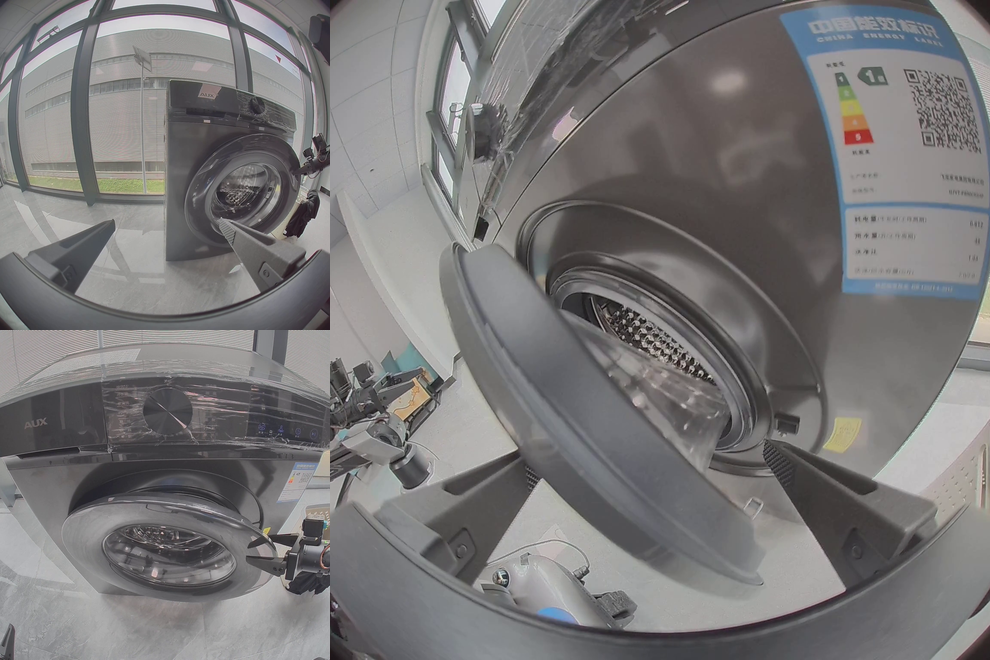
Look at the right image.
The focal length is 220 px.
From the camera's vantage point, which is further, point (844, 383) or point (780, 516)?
point (780, 516)

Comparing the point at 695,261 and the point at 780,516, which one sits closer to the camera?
the point at 695,261

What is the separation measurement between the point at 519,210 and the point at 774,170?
8.27 inches

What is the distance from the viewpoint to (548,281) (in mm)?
245

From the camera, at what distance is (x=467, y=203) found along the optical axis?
0.238 metres

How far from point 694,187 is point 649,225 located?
0.035 metres

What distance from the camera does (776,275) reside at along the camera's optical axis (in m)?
0.093

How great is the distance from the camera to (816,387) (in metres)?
0.120

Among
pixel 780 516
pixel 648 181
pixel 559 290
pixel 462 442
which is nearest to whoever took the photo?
pixel 648 181

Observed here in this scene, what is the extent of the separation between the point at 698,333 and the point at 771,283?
0.071 metres

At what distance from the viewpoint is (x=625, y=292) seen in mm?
175

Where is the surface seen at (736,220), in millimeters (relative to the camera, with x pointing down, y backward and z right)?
(-47, -87, 33)

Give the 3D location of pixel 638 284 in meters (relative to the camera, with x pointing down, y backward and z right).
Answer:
(-0.033, -0.160, -0.015)

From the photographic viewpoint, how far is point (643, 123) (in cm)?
7.6

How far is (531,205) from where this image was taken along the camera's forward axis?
0.157m

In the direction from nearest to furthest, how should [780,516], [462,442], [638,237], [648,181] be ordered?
1. [648,181]
2. [638,237]
3. [780,516]
4. [462,442]

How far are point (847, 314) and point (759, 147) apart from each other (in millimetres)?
78

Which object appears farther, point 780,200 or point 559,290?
point 559,290

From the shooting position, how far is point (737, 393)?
0.181 metres

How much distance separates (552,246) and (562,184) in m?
0.075

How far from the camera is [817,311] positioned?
0.300ft

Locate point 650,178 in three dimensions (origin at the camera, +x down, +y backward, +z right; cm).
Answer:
(-7.2, -9.4, -0.4)

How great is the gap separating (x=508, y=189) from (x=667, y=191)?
0.164 metres
